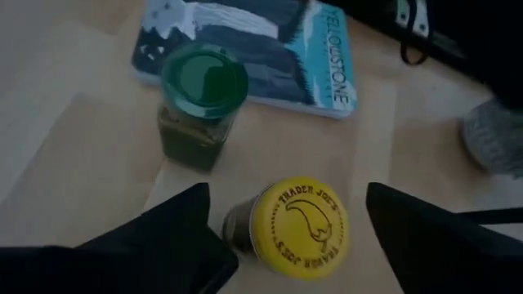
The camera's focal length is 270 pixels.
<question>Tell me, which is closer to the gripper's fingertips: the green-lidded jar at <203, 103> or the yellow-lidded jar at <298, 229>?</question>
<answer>yellow-lidded jar</answer>
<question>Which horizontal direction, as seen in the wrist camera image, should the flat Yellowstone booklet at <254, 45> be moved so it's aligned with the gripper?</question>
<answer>right</answer>
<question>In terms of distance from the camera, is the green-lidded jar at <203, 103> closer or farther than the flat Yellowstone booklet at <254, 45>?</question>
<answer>closer</answer>
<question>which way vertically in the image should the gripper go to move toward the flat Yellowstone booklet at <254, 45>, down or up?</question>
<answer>up</answer>
